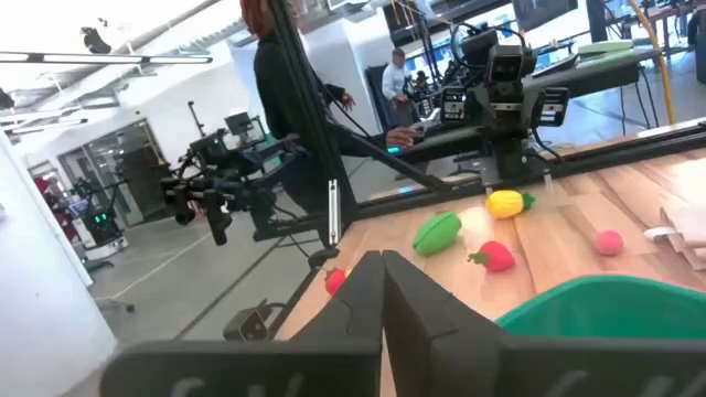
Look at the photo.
[request] Swiping the pink ball away from the gripper: right or left, from the camera's view?
A. right
B. left
[reply] A
[request] To line up the gripper with the pink ball, which way, left or right, should the gripper be moved in the camera's view?
A. right
B. left
[reply] A
[request] Which vertical edge of the frame is the closest one to the red toy strawberry at column 493, row 257, right or left?
A. right
B. left
[reply] A
[request] A stop to keep the red toy strawberry at column 493, row 257 from being dragged toward the gripper should go on which side of the red toy strawberry at column 493, row 257, right or left, in the camera's view?
A. left
B. right
[reply] A
